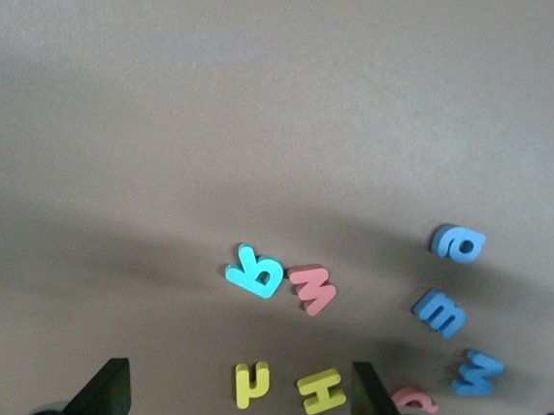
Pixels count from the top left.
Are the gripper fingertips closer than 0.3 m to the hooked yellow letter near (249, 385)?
Yes.
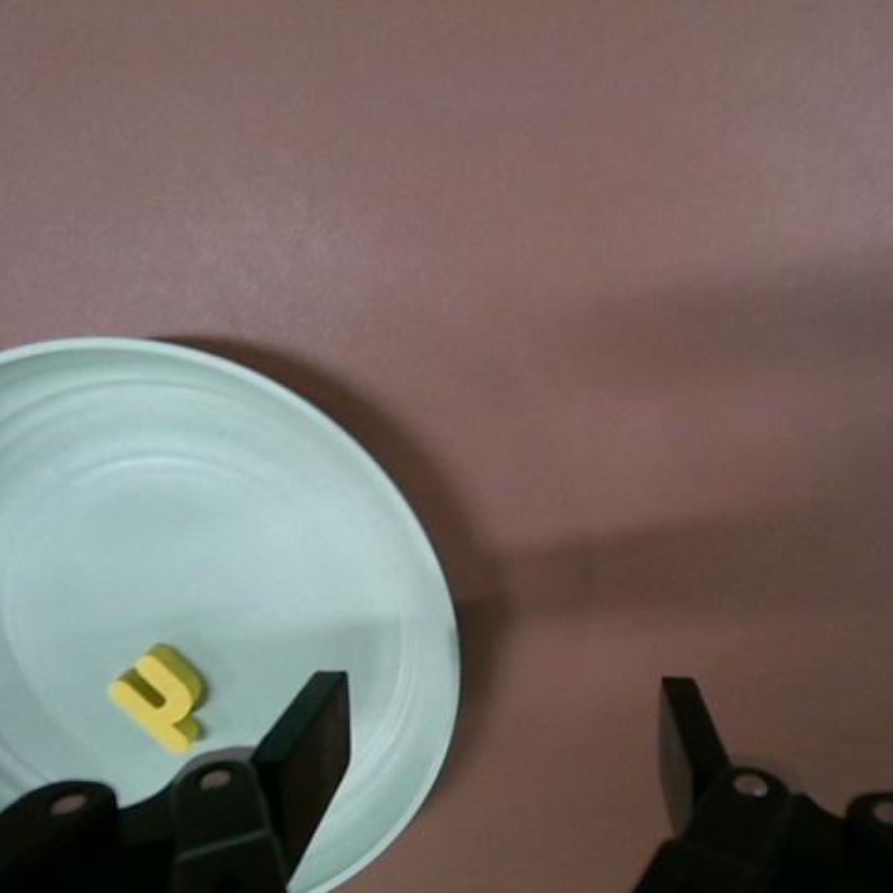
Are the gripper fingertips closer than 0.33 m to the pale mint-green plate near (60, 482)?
Yes.
